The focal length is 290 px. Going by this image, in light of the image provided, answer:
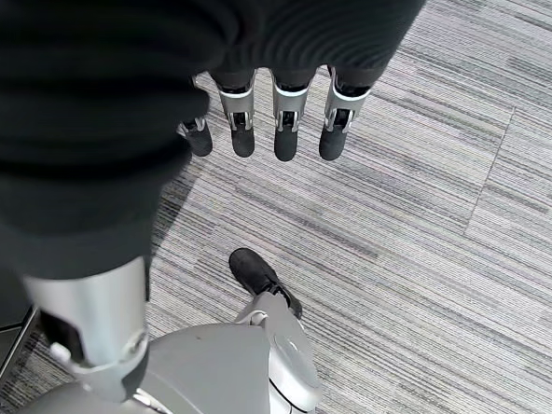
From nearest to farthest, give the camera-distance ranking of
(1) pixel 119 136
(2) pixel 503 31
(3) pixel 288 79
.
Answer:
(1) pixel 119 136, (3) pixel 288 79, (2) pixel 503 31

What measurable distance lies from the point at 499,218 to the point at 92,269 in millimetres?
703

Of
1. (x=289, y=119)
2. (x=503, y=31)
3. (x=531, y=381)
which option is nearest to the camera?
(x=289, y=119)

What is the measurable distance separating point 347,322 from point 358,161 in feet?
1.057

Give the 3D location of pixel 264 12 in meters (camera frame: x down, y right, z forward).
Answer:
(-0.041, -0.003, 0.065)

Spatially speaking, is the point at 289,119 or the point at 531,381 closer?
the point at 289,119

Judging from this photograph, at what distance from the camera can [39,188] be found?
5.0 centimetres

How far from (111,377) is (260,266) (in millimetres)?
494

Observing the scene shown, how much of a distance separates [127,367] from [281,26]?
0.094 m

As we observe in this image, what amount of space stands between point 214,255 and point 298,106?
0.483 meters

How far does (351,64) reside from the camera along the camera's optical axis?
0.089 meters

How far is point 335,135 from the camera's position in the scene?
0.177 meters

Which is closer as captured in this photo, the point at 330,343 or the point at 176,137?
the point at 176,137

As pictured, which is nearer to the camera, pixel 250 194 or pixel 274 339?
pixel 274 339

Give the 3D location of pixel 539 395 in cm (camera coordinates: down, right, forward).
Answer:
(33.0, 46.0, 51.4)

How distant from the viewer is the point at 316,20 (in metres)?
0.069

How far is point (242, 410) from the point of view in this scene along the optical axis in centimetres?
15.3

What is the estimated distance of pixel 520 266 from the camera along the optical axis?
56.5cm

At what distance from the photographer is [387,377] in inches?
20.90

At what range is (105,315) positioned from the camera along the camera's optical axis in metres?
0.066

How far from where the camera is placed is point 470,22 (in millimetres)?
693

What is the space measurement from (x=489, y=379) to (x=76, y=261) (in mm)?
690

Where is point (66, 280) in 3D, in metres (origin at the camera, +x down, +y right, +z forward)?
(0.015, -0.043, 0.059)
